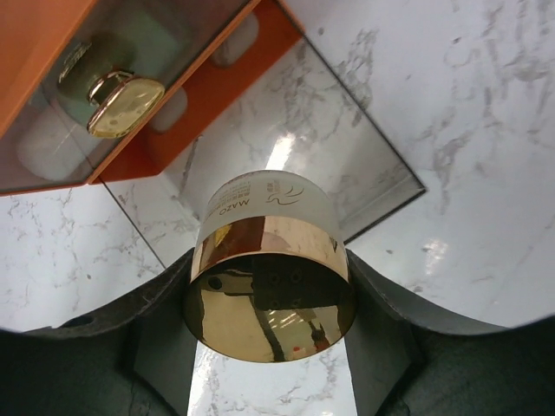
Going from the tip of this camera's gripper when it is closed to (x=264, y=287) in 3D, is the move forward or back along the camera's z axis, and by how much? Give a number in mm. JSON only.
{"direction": "back", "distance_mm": 41}

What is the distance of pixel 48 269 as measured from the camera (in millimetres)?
358

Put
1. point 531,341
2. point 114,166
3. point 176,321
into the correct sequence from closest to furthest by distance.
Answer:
point 531,341 < point 176,321 < point 114,166

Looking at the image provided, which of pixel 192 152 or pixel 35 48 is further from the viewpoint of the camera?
pixel 192 152

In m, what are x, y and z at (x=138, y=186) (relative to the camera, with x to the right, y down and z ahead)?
(-0.122, -0.020, 0.301)

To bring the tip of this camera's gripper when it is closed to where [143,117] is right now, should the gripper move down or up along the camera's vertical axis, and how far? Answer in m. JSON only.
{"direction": "up", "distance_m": 0.065}

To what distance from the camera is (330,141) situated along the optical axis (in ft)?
0.783

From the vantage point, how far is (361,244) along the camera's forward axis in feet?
0.800

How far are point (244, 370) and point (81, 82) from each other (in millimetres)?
253

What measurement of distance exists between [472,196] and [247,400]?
0.249 meters

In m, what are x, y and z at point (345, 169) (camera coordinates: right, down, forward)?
(0.049, -0.028, 0.239)

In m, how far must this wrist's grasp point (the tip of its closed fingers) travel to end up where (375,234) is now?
0.116

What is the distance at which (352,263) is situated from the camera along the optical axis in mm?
123

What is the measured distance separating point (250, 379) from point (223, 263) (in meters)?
0.234

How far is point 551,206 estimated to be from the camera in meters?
0.202

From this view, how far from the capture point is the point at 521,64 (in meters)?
0.196

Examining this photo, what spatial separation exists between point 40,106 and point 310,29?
0.564ft

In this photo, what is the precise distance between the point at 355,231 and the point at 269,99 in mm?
115

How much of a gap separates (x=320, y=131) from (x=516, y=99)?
119 millimetres

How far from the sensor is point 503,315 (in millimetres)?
221

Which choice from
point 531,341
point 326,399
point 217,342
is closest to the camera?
point 531,341

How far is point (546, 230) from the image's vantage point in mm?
205

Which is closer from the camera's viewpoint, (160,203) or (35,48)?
(35,48)

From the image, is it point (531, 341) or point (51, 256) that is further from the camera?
point (51, 256)

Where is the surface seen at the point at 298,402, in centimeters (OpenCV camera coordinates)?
(1.9, 16.3, 28.3)

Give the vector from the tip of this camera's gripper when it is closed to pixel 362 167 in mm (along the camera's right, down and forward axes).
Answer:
(61, -49, 86)

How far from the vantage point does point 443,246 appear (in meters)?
0.226
